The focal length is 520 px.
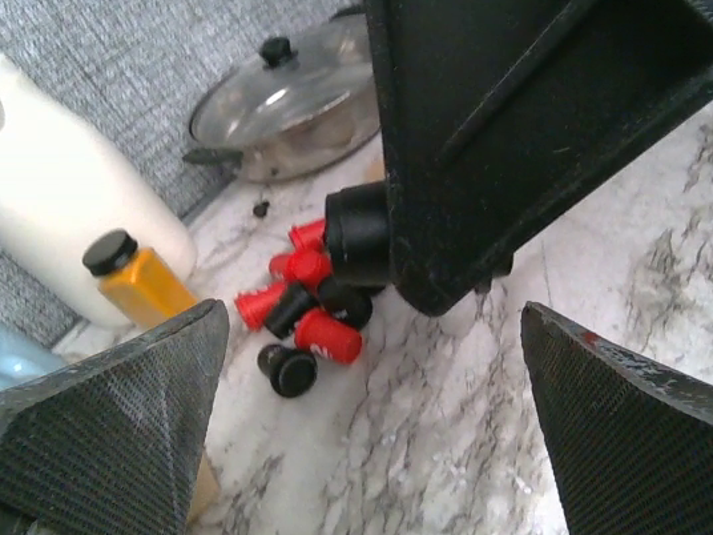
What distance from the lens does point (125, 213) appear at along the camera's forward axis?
48.4cm

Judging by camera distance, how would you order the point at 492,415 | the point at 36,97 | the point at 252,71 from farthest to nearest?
the point at 252,71, the point at 36,97, the point at 492,415

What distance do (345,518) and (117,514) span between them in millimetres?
241

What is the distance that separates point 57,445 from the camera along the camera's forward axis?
0.076 meters

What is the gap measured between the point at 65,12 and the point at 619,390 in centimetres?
65.1

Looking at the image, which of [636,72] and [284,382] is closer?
[636,72]

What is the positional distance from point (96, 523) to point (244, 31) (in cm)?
72.9

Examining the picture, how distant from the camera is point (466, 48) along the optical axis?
9.1cm

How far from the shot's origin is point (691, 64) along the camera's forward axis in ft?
0.256

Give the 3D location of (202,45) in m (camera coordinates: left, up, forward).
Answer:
(0.199, 0.287, 0.670)

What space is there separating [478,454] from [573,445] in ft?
0.678

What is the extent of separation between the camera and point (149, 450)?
0.344 feet

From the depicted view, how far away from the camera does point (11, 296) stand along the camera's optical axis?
22.61 inches

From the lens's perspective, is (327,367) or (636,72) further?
(327,367)

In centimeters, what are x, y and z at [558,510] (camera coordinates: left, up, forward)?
(-10.4, -12.5, 26.6)

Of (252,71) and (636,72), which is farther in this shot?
(252,71)

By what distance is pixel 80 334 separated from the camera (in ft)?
1.823

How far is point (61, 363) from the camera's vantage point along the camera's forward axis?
47.5 centimetres

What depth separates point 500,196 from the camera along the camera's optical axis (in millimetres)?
100

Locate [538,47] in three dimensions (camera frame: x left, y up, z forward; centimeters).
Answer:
(-3.0, 3.7, 8.4)

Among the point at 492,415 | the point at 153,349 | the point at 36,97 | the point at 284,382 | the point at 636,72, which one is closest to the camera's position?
the point at 636,72

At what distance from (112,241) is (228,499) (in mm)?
225

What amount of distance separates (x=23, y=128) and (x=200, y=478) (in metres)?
0.305
